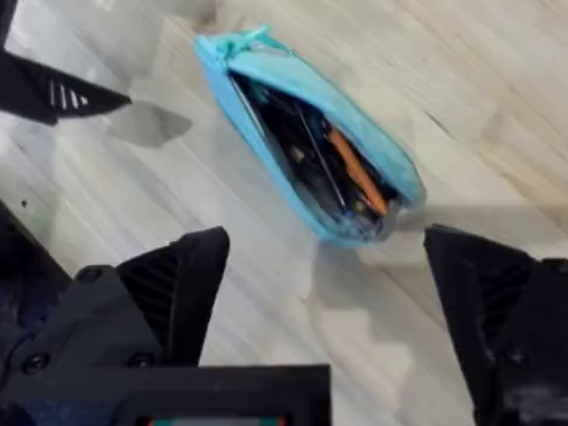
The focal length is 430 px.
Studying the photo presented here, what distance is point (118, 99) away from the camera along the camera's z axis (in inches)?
14.09

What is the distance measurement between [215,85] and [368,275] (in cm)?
21.9

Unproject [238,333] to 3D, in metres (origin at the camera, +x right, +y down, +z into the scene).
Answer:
(-0.045, 0.120, 0.441)

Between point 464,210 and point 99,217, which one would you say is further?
point 99,217

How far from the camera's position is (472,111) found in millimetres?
375

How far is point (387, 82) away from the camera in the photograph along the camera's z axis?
1.300 ft

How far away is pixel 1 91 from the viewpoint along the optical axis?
1.051 feet

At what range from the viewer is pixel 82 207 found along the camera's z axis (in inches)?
19.29

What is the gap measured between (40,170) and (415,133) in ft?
1.33

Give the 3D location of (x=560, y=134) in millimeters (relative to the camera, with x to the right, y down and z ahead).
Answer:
(240, -68, 355)

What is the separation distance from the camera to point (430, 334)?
38.8 cm

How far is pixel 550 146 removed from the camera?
1.172ft

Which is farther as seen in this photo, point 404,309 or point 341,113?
point 404,309

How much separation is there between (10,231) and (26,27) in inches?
8.94

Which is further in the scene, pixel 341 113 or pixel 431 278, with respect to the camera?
pixel 431 278

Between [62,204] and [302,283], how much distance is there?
28.1 cm

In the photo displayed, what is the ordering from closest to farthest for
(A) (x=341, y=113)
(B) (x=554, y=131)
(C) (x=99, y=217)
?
1. (A) (x=341, y=113)
2. (B) (x=554, y=131)
3. (C) (x=99, y=217)

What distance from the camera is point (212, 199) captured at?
0.45 m

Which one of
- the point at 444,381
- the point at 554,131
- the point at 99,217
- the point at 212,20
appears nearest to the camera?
the point at 554,131

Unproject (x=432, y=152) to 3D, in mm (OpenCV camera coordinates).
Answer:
(136, -56, 386)

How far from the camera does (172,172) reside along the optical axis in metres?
0.46

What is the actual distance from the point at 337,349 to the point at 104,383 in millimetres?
337

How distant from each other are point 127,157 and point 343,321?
28.2 centimetres
